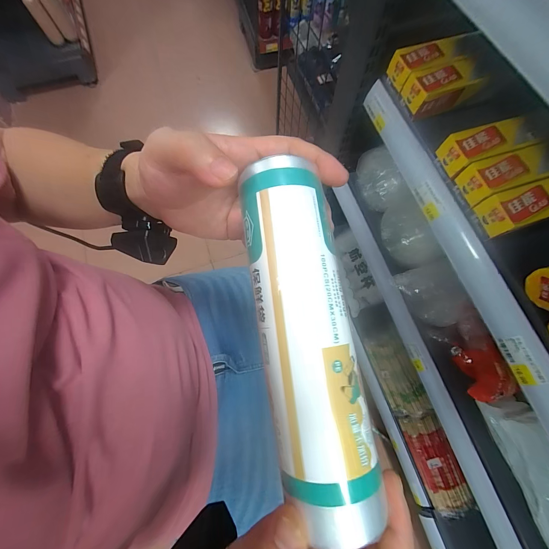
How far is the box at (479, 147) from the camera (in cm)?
36.0
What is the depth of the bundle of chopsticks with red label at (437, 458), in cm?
73.9
